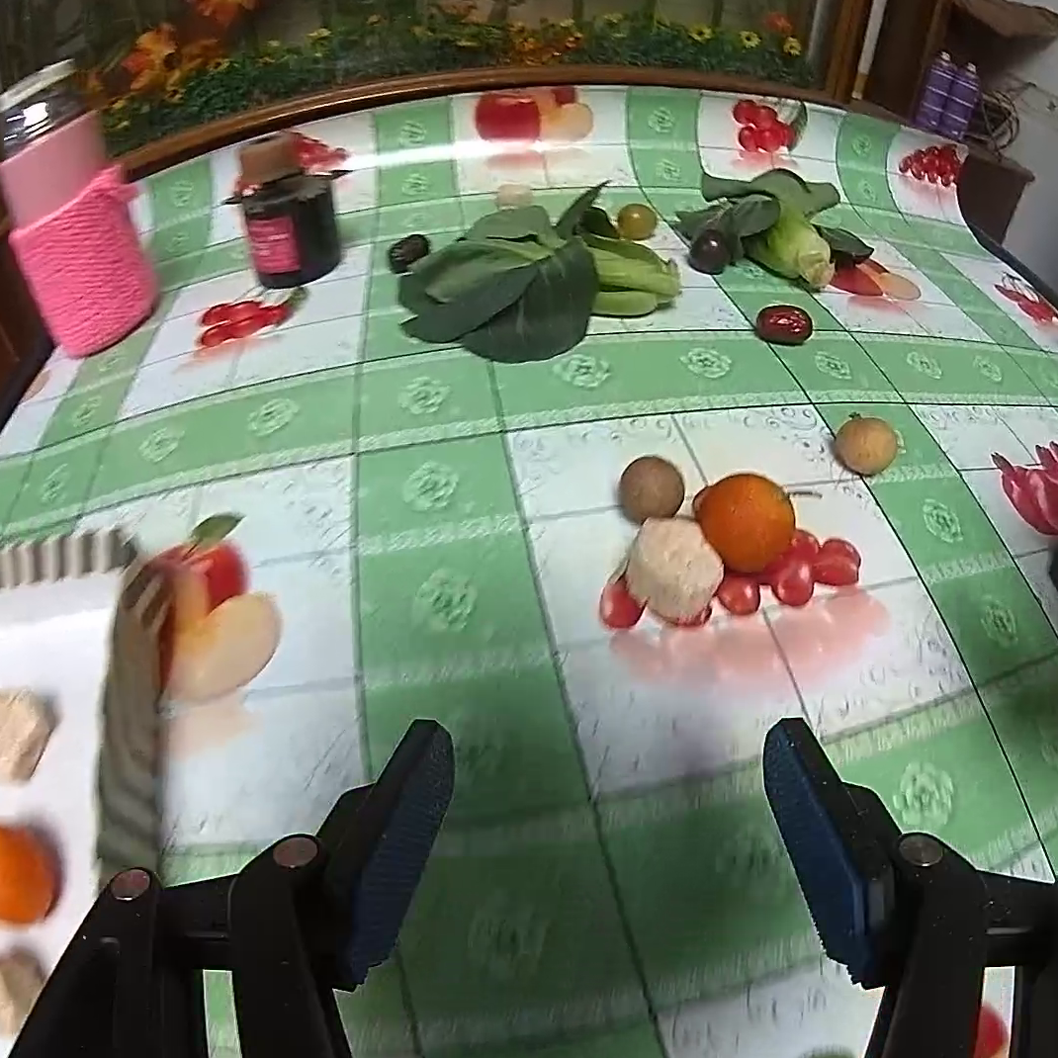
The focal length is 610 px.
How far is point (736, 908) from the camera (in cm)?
13.8
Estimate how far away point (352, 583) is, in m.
0.18
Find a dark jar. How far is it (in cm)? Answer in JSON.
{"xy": [288, 206], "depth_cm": 25.3}
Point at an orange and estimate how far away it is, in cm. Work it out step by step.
Location: (744, 514)
Edges: (721, 480), (776, 557)
Size in the image = √((776 - 721)² + (557 - 480)²) = 95 px
Actual size ≈ 2.9 cm
Distance = focal length · actual size / size in the image = 610 · 2.9 / 95 = 18.6 cm
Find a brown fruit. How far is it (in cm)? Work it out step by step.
Location: (650, 483)
Edges: (619, 490), (683, 490)
Size in the image = 683 - 619 = 64 px
Actual size ≈ 2.1 cm
Distance = focal length · actual size / size in the image = 610 · 2.1 / 64 = 20.0 cm
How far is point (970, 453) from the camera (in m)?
0.25
